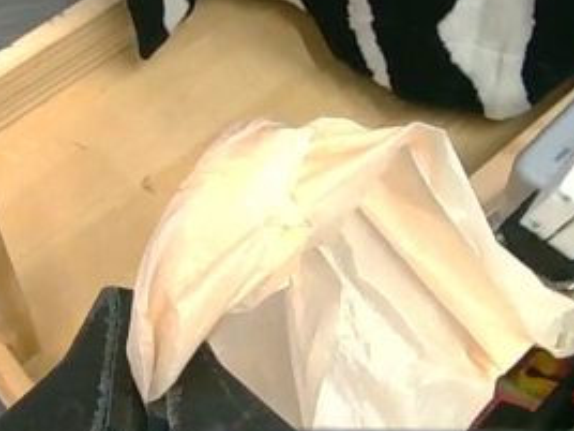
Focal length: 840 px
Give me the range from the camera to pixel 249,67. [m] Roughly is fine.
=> Roughly 0.52 metres
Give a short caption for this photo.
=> Crumpled pale material above a wooden surface
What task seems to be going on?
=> A gripper seems to be handling a crumpled, pale peach sheet or bag.
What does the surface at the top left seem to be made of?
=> It seems to be made of light-coloured wood.
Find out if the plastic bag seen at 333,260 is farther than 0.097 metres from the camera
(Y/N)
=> Y
